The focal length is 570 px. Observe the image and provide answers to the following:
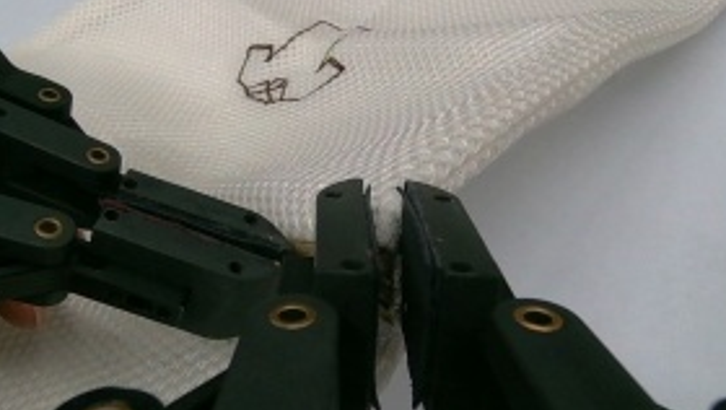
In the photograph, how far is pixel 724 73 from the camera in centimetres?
24.5

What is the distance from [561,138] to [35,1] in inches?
12.62

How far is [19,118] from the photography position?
0.407 ft

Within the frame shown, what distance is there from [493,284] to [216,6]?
0.905 feet

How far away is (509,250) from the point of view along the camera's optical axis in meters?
0.194

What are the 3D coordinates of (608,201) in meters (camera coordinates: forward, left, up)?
(0.205, -0.087, 0.001)

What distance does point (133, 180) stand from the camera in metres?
0.125

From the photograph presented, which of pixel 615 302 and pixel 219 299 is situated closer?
pixel 219 299

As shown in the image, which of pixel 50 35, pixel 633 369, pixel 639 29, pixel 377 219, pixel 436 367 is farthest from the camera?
pixel 50 35

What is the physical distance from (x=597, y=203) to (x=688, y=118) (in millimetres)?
62

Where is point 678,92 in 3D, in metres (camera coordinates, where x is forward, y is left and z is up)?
(0.240, -0.130, 0.047)

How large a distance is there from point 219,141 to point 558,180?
0.443 ft

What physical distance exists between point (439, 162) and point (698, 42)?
0.197 meters

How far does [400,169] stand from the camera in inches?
4.98

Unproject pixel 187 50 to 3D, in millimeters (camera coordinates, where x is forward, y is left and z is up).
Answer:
(283, 89, 79)

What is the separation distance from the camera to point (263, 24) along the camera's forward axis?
0.957 feet

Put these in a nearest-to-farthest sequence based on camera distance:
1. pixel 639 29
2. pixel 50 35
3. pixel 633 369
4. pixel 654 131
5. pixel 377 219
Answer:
pixel 377 219, pixel 633 369, pixel 639 29, pixel 654 131, pixel 50 35

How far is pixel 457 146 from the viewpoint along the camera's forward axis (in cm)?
13.5

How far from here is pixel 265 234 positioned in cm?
10.9

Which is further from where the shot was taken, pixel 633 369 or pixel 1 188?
pixel 633 369

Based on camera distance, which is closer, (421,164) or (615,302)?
(421,164)

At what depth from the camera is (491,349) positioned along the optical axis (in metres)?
0.071
